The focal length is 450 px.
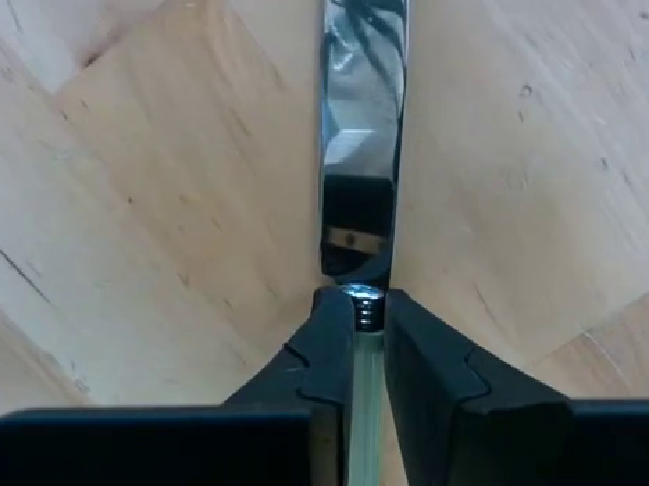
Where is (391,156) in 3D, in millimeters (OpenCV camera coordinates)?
(14, -19, 98)

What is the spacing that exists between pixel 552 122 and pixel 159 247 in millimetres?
92

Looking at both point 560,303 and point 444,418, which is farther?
point 560,303

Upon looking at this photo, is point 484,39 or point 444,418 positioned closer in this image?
point 444,418

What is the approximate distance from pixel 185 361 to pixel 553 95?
0.105 m

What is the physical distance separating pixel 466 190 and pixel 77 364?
0.102 metres

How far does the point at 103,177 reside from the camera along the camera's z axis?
0.100 meters

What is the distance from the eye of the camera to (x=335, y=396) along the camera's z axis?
6.1 cm

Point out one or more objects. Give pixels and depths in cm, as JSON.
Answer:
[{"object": "knife", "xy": [363, 129], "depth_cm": 9.7}]

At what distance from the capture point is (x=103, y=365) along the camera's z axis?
112 mm

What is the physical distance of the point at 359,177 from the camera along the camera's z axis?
100 millimetres

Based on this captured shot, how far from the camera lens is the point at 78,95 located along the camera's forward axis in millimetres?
96

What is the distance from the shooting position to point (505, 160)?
3.93 inches

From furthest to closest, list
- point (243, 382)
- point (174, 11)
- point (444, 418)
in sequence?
point (243, 382) → point (174, 11) → point (444, 418)

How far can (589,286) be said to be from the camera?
0.354ft

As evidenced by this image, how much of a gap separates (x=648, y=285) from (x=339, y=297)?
2.98 inches

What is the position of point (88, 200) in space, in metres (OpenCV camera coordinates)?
(-0.053, -0.009, 0.101)

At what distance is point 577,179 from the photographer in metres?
0.101
